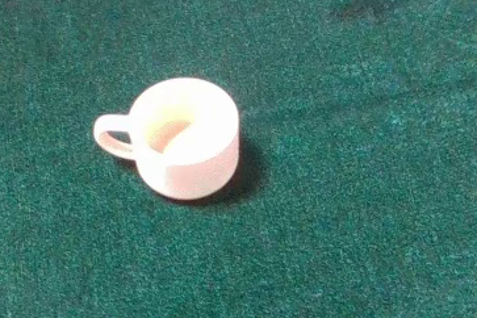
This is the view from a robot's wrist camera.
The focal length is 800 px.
Query: Edge to edge, how wide is the cup? Tell me briefly.
Result: The cup is approximately 6.5cm in width.
Query: What's the depth of the cup in this frame? Tell me briefly.
Result: In camera coordinates, the cup has a depth of 44.3cm.
